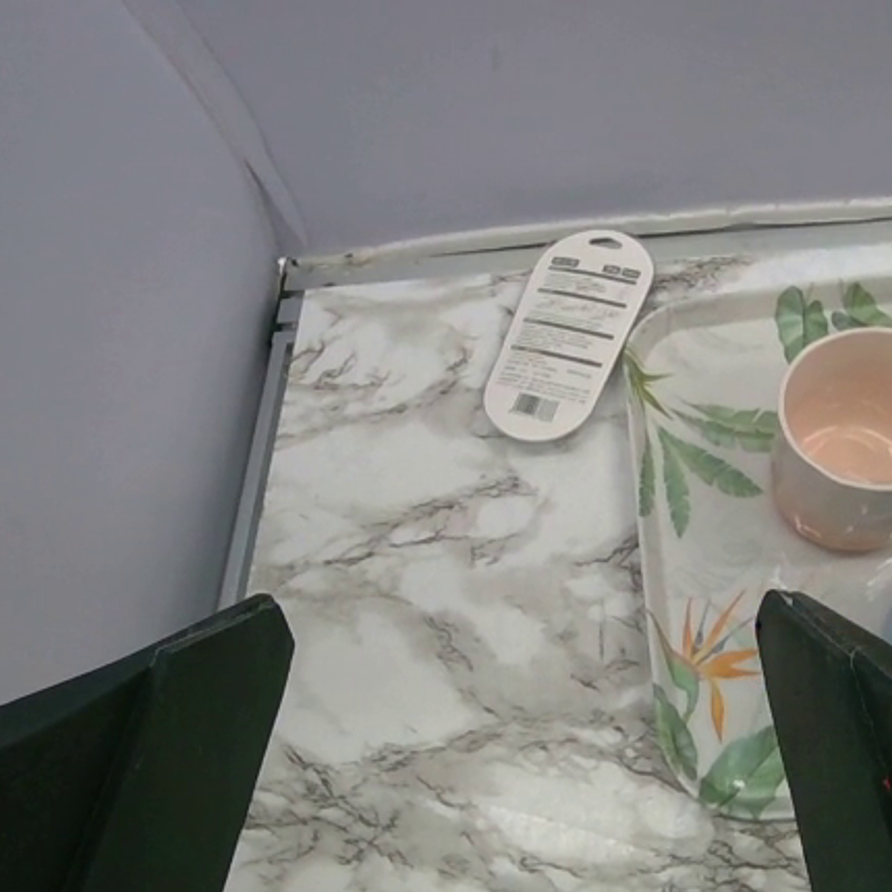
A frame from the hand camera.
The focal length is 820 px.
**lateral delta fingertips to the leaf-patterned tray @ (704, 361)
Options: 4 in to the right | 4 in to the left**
4 in to the right

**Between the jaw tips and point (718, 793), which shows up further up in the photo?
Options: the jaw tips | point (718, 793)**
the jaw tips

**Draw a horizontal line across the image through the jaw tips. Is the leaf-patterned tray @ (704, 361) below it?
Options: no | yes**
no

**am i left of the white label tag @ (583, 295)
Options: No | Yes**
Yes

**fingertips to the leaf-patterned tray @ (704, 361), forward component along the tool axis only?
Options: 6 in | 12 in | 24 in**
12 in

